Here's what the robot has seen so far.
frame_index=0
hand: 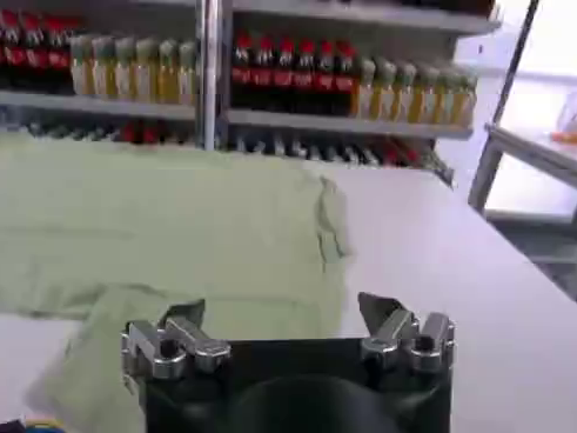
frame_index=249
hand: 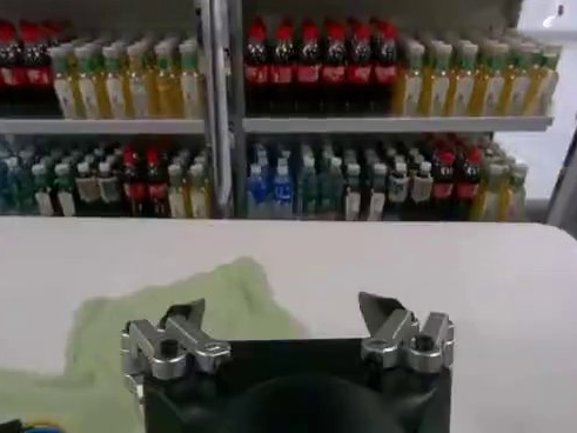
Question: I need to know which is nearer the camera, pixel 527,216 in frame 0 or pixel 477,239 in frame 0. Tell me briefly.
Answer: Pretty sure it's pixel 477,239 in frame 0.

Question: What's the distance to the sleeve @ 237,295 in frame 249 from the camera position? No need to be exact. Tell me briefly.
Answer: 353 millimeters or so.

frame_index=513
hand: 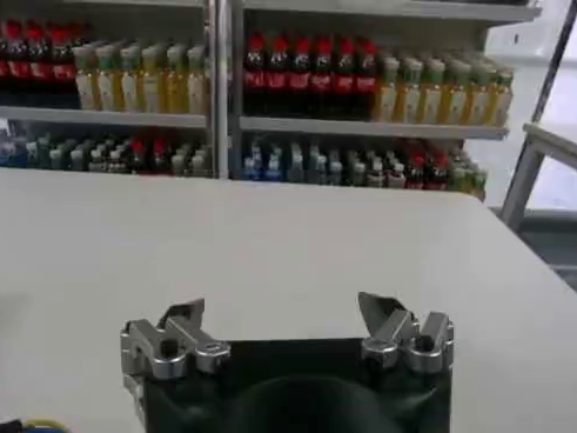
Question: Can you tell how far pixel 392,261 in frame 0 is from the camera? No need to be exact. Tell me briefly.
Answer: Roughly 362 millimeters from the viewpoint.

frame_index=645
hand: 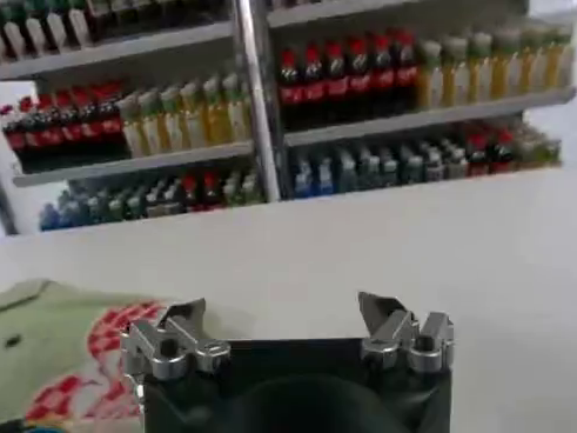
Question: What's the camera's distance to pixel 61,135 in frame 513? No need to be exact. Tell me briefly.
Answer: It's roughly 1467 millimeters from the lens.

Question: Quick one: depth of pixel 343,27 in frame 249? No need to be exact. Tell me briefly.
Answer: It's about 1123 millimeters away.

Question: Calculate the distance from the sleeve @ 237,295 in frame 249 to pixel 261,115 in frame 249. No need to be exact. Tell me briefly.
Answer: It's about 844 millimeters.

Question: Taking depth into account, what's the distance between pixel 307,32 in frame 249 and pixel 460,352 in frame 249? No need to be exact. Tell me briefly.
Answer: About 973 millimeters.

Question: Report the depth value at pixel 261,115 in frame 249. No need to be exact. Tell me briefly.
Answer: Maybe 1116 millimeters.

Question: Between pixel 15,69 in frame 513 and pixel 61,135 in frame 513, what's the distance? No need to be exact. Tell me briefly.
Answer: Straight line: 303 millimeters.

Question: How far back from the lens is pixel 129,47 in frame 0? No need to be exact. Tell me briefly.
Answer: 810 millimeters from the camera.

